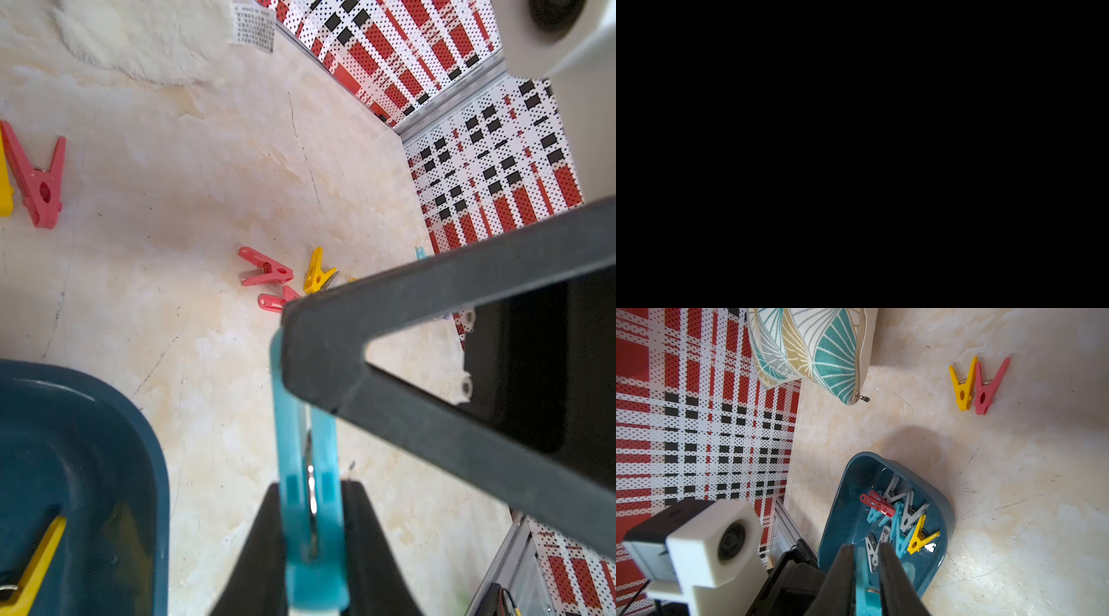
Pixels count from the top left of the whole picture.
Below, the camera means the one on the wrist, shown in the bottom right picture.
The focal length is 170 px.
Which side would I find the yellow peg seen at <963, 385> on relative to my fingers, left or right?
Right

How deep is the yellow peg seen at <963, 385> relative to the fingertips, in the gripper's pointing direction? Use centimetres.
15.4 centimetres

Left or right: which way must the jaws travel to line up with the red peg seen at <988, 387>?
Right

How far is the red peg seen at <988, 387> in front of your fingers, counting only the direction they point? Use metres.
0.135 metres

